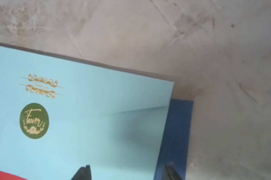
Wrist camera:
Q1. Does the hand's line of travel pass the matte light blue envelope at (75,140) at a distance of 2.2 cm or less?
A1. no

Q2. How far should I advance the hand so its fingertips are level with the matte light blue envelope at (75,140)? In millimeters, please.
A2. 38 mm.

